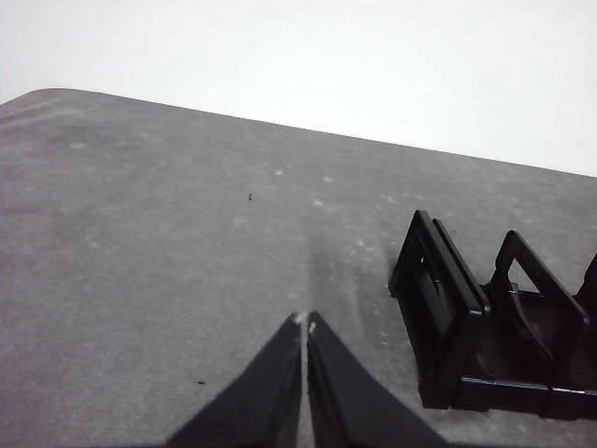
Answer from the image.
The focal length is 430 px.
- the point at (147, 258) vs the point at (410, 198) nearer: the point at (147, 258)
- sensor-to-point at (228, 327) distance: 30 centimetres
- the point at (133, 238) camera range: 38 centimetres
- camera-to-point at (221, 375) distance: 27 centimetres
